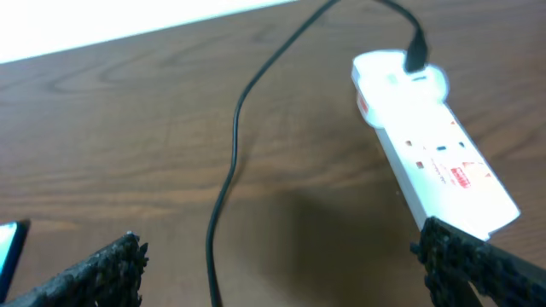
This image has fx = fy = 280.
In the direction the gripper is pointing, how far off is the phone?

140 mm

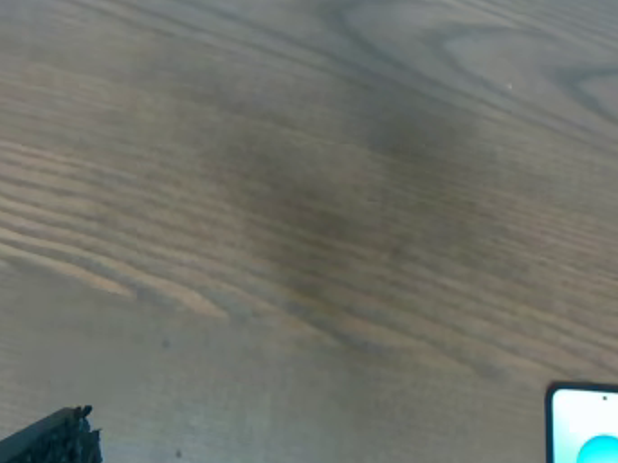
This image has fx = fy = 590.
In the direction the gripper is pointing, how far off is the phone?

218 mm

